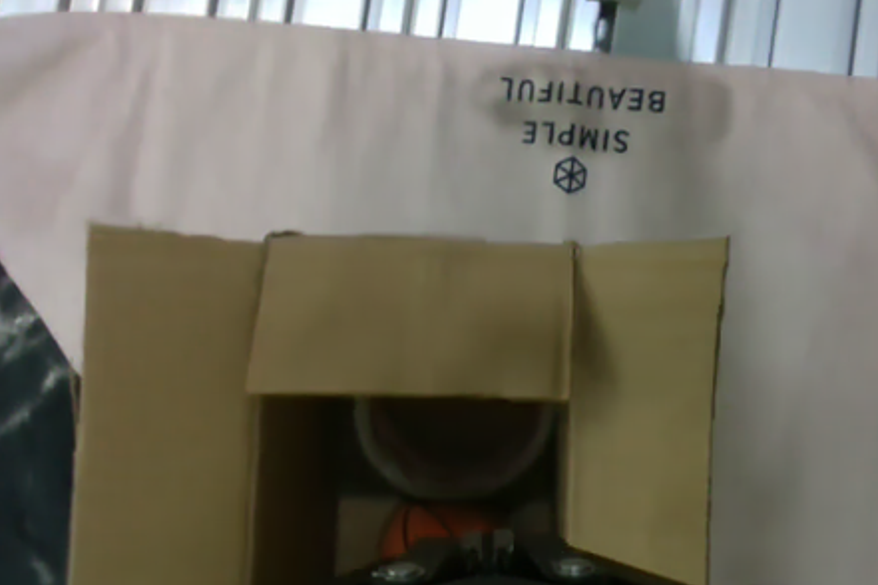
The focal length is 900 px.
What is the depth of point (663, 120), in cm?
44.5
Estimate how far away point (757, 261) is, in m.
0.439
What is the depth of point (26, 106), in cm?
45.7
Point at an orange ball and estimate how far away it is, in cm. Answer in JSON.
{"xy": [421, 522], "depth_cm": 38.6}
